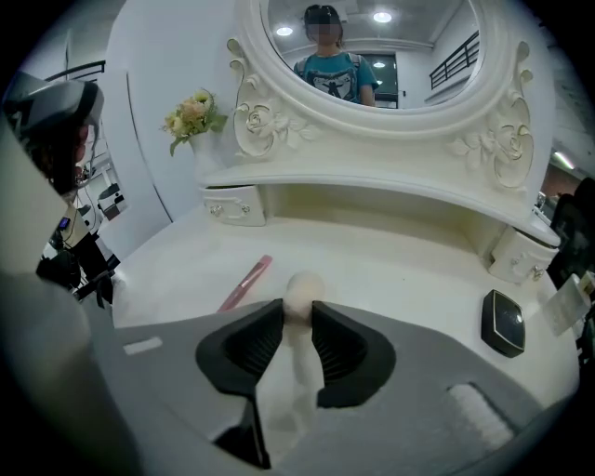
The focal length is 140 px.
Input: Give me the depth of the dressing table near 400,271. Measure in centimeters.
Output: About 14.6 cm
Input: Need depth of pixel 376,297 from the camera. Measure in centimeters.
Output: About 12.6 cm
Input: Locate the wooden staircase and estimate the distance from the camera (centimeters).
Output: I don't see any wooden staircase in this image.
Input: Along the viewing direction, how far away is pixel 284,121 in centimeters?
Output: About 24.0 cm
